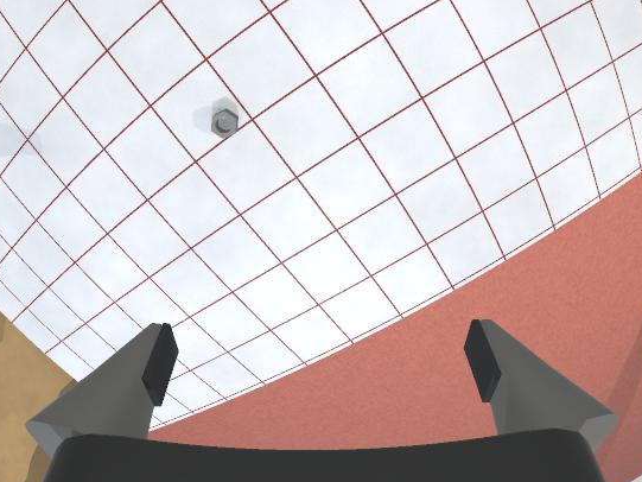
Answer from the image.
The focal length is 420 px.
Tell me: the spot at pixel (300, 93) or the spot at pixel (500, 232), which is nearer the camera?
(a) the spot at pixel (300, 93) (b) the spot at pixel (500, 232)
a
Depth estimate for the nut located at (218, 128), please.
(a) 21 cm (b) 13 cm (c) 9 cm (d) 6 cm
a
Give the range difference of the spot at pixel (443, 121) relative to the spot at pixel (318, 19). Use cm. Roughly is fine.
3 cm
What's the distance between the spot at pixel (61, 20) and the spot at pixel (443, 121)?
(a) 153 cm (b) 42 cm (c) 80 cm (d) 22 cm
d
